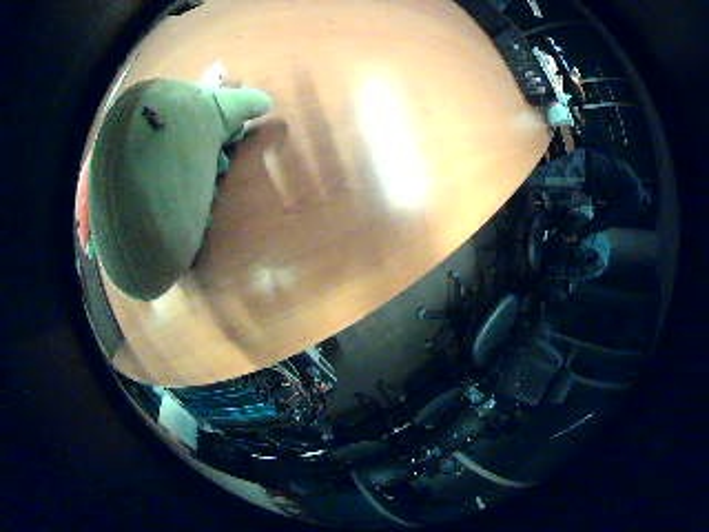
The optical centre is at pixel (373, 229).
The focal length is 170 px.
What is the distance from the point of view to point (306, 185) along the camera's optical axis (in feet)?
0.426

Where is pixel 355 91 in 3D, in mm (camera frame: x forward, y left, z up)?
(140, 20, 138)

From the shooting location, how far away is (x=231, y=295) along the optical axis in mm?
106

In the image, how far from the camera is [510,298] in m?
0.799

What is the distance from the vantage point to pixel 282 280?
125mm

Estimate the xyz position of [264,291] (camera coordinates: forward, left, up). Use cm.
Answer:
(11.9, 9.4, -5.6)

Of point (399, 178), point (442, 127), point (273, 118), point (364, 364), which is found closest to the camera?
point (273, 118)

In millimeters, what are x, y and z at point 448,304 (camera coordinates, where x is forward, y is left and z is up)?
(1301, -653, -694)

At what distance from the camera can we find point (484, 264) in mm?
1491

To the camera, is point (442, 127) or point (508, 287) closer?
point (442, 127)

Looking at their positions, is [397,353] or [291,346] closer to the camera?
[291,346]

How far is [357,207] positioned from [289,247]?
2.73 inches

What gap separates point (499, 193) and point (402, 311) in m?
1.083

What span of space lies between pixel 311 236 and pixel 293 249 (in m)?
0.019

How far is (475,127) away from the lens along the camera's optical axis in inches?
8.74

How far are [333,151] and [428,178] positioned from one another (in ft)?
0.358

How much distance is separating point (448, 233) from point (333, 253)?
0.144m

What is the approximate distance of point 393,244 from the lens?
167 millimetres

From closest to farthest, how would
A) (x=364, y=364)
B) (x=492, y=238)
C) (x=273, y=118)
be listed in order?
(x=273, y=118) < (x=364, y=364) < (x=492, y=238)

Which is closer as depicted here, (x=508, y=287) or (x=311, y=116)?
(x=311, y=116)

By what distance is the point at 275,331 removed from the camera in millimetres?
122

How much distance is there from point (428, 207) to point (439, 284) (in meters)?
1.248

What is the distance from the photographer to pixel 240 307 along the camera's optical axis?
4.30 inches
